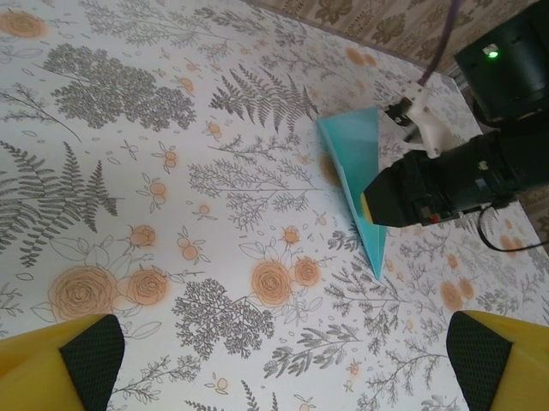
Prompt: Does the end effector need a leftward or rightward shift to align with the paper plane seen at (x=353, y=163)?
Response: Right.

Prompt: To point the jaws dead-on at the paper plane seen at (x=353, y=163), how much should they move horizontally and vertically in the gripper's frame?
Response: 88 mm right and 56 mm down.

